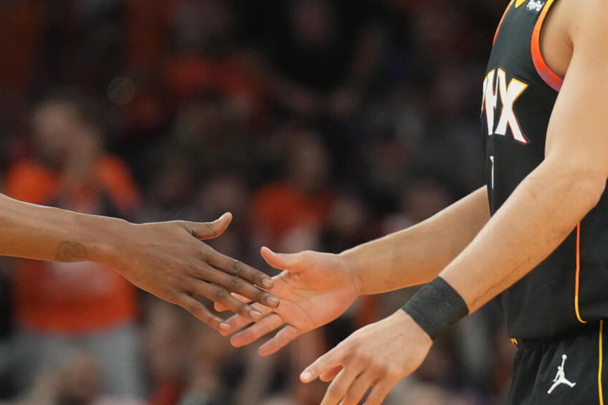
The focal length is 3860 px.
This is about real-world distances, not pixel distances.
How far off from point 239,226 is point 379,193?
1.27 meters

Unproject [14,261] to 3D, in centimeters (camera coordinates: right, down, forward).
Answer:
(-179, 37, 2377)

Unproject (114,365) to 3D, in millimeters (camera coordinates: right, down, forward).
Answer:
(-1146, 987, 23314)

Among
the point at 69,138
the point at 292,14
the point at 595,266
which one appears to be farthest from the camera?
the point at 292,14

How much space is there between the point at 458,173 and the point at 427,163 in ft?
0.90

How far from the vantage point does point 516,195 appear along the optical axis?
903cm

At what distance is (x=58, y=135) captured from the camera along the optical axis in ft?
76.4

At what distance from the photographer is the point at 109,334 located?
23247 millimetres

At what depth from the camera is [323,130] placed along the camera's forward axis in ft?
87.6

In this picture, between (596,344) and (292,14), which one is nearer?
(596,344)

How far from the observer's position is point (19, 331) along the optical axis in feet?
77.2

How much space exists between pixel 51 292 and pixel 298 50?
4462mm

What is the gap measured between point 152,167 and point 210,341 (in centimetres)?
270

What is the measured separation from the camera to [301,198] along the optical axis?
81.8 ft

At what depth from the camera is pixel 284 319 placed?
10.3m

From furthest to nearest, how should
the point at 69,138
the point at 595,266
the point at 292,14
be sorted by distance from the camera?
the point at 292,14
the point at 69,138
the point at 595,266

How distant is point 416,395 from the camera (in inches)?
831

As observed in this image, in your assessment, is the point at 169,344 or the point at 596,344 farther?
the point at 169,344

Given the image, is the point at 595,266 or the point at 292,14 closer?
the point at 595,266

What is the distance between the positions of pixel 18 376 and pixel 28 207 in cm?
1438

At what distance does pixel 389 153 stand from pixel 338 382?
16734 millimetres

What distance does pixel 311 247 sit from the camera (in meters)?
23.9

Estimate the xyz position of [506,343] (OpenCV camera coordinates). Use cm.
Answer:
(123, 85, 2341)
